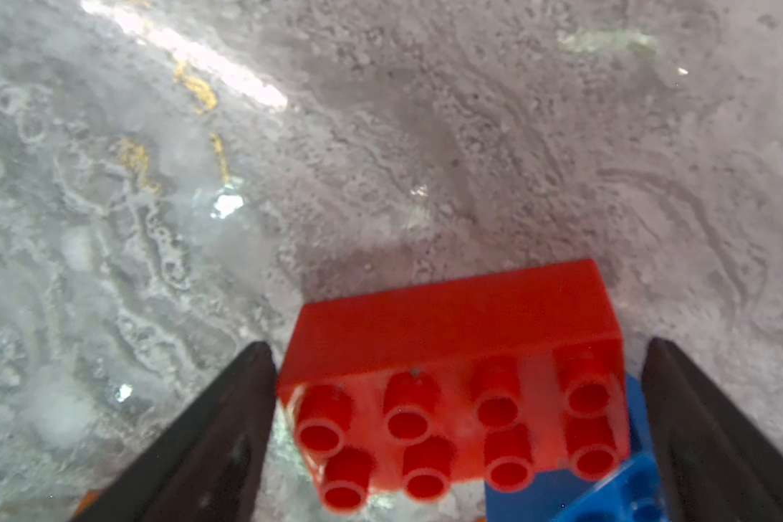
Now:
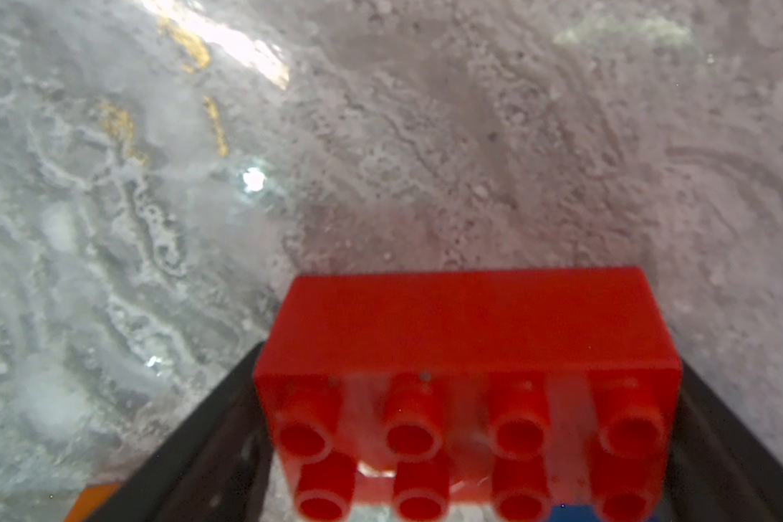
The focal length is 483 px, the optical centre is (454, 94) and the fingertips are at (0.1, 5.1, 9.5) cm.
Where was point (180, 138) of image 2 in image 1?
[188, 168]
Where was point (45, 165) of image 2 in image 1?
[67, 194]
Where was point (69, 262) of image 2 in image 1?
[85, 280]
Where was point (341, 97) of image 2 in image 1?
[328, 132]
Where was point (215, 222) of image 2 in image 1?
[218, 241]
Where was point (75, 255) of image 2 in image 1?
[90, 273]
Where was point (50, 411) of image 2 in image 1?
[58, 420]
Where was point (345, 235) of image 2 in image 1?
[331, 249]
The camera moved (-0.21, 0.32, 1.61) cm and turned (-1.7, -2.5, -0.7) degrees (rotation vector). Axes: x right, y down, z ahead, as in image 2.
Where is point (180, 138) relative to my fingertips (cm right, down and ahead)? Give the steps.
Same point in image 1: (188, 168)
Lens distortion: small
Corrected for the turn = (188, 168) rotated by (1.7, 2.5, 0.7) degrees = (215, 149)
Shift in x = 215 − 180 = 35 px
Pixels from centre = 215 − 454 = -239 px
Depth = (focal length × move right − pixels from centre × move ahead) / shift = (483 × (-0.21) − (-239) × 1.61) / 35 = (-101.43 − (-384.79)) / 35 = 283.36 / 35 = 8.1 cm
Right of the camera = (x − centre x) × depth / focal length = (180 − 454) × 8.1 / 483 = -4.6 cm
Down from the camera = (y − centre y) × depth / focal length = (138 − 94) × 8.1 / 483 = 0.7 cm
Offset = (right, down, depth) − fingertips = (-4.6, 0.7, 8.1) − (0.1, 5.1, 9.5) = (-4.7, -4.4, -1.4) cm
Would closing now pinch that exact spot? no
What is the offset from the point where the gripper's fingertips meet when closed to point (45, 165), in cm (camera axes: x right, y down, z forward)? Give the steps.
Same point in image 1: (67, 194)
Lens distortion: small
Corrected for the turn = (67, 194) rotated by (1.7, 2.5, 0.7) degrees = (101, 172)
Shift in x = 101 − 45 = 56 px
Pixels from centre = 101 − 454 = -353 px
Depth = (focal length × move right − pixels from centre × move ahead) / shift = (483 × (-0.21) − (-353) × 1.61) / 56 = (-101.43 − (-568.33)) / 56 = 466.9 / 56 = 8.3 cm
Right of the camera = (x − centre x) × depth / focal length = (45 − 454) × 8.3 / 483 = -7.0 cm
Down from the camera = (y − centre y) × depth / focal length = (165 − 94) × 8.3 / 483 = 1.2 cm
Offset = (right, down, depth) − fingertips = (-7.0, 1.2, 8.3) − (0.1, 5.1, 9.5) = (-7.1, -3.9, -1.2) cm
Would closing now pinch that exact spot? no
